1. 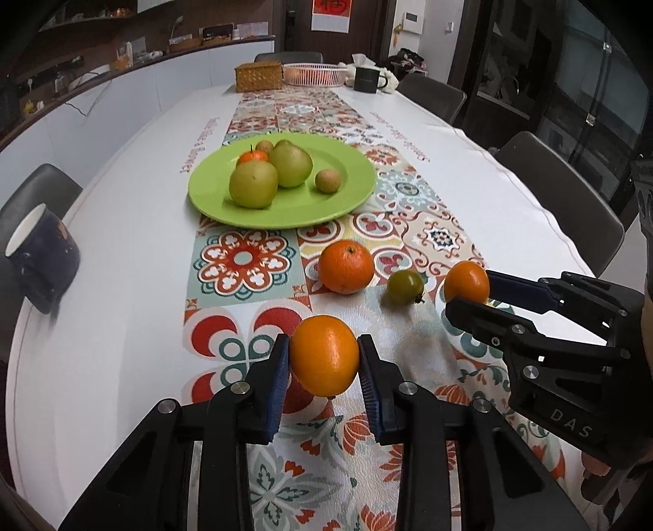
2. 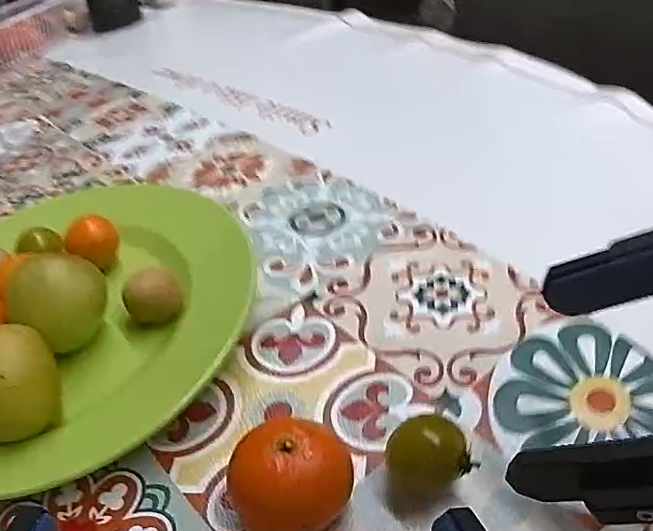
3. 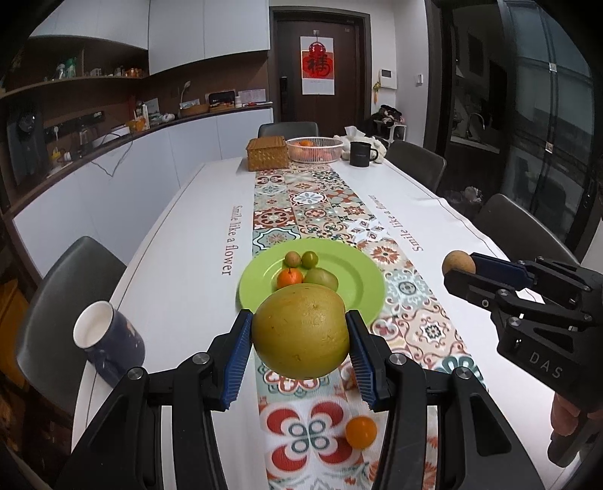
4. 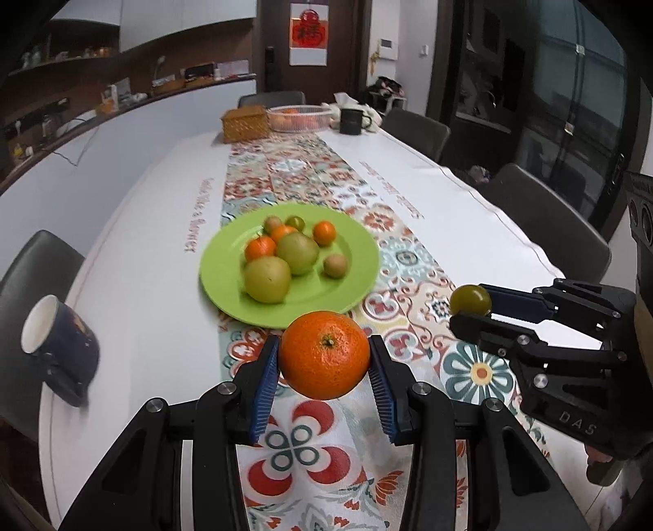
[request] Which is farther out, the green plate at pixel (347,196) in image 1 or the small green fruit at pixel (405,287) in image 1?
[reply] The green plate
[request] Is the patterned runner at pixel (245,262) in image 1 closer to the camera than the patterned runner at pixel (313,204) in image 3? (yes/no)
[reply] Yes
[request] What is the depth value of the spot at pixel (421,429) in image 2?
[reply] 187mm
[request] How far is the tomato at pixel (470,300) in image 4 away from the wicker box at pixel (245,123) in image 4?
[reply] 846mm
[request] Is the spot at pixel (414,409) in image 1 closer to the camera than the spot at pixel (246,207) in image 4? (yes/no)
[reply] Yes
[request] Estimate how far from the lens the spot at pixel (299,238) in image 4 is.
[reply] 274mm
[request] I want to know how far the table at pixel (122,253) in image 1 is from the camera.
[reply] 206mm
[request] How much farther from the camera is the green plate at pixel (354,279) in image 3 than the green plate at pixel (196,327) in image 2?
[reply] 121mm
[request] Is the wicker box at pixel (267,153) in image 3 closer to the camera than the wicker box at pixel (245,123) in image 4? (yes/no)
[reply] No
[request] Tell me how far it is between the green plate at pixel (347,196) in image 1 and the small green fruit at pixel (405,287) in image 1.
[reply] 119mm
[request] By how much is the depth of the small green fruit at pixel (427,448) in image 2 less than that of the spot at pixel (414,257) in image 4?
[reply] 153mm
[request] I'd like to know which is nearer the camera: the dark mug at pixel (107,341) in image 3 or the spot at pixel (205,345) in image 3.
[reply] The dark mug at pixel (107,341) in image 3
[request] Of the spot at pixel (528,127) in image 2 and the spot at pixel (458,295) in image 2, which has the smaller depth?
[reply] The spot at pixel (458,295) in image 2
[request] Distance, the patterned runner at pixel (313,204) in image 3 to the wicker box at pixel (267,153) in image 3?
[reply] 375mm
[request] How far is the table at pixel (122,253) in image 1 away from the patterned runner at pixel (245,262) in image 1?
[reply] 149mm
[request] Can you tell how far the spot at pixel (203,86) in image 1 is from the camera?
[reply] 1281mm
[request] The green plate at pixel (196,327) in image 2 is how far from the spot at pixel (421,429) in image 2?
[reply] 111mm
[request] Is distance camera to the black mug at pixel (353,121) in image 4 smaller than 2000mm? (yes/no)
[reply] Yes
